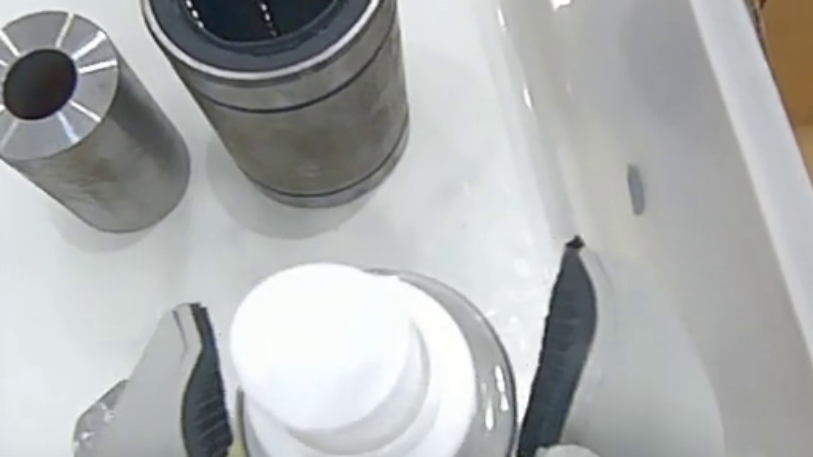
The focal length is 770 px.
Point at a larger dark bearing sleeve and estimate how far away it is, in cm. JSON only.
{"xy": [295, 59], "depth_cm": 14.6}
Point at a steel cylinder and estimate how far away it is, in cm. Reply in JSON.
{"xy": [83, 134], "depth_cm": 16.9}
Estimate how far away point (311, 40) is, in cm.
14.8
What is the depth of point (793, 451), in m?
0.109
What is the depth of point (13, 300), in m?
0.216
